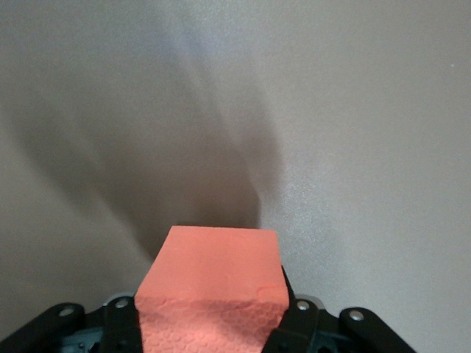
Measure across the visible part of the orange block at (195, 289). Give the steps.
Real span ~ 5.9 cm
Edges: (138, 289), (286, 289)
Span in the image = 286 - 138 = 148 px
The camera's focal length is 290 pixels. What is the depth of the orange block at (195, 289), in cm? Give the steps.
Depth = focal length * real span / span in the image = 290 * 5.9 / 148 = 11.6 cm
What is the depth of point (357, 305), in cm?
20.6
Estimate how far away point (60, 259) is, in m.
0.18
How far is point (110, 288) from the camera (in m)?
0.19
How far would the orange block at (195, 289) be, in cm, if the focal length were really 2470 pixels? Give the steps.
Depth = focal length * real span / span in the image = 2470 * 5.9 / 148 = 98.5 cm
